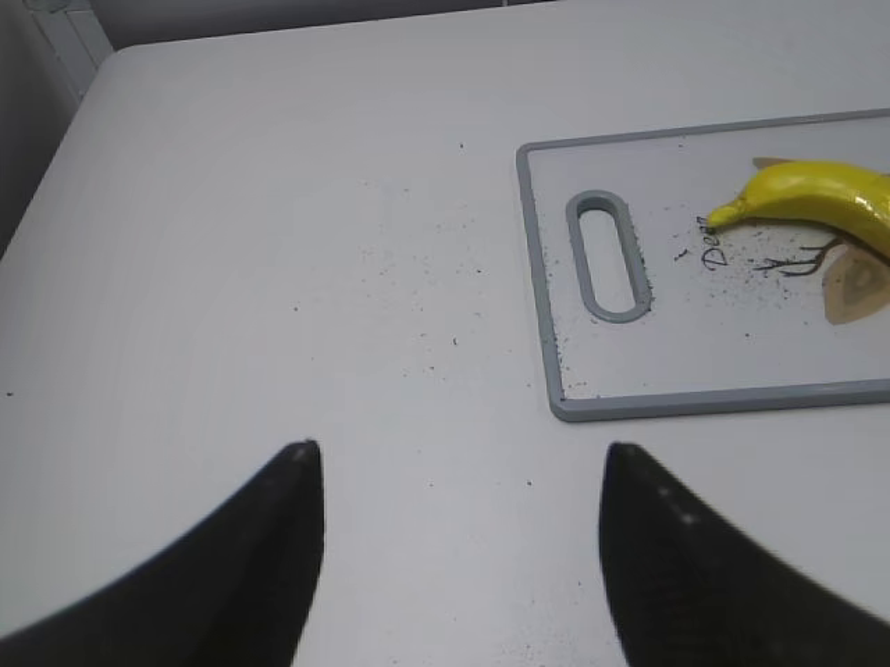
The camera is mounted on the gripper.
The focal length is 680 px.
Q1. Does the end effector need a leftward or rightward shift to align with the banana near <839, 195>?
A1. right

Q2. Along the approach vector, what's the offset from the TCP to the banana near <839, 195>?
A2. 12.1 inches

